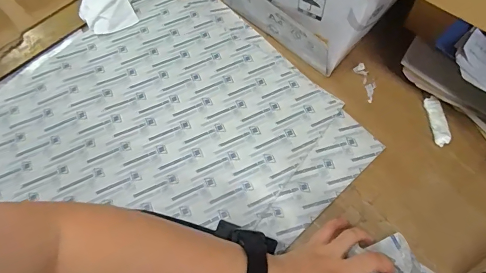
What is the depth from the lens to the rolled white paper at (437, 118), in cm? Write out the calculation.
Opposite edges: (430, 96), (445, 145)
Real span across the view ≈ 7.2 cm
Apparent span = √((445 − 430)² + (145 − 96)²) = 51 px
Focal length ≈ 370 px
Distance from the camera = focal length × real span ÷ apparent span = 370 × 7.2 ÷ 51 = 52.2 cm
